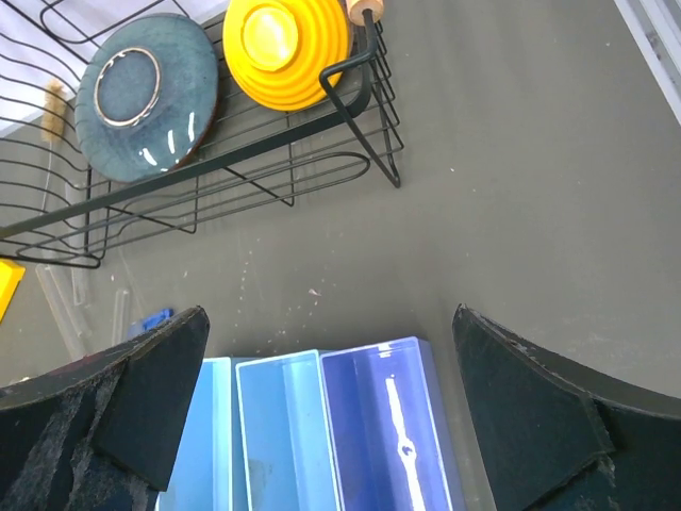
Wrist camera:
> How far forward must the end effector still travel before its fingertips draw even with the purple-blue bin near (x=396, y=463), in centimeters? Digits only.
1.0
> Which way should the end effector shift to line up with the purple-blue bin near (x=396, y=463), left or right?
right
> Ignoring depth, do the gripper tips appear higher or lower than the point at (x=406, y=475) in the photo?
higher
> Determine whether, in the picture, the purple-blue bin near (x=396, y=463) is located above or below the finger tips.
below
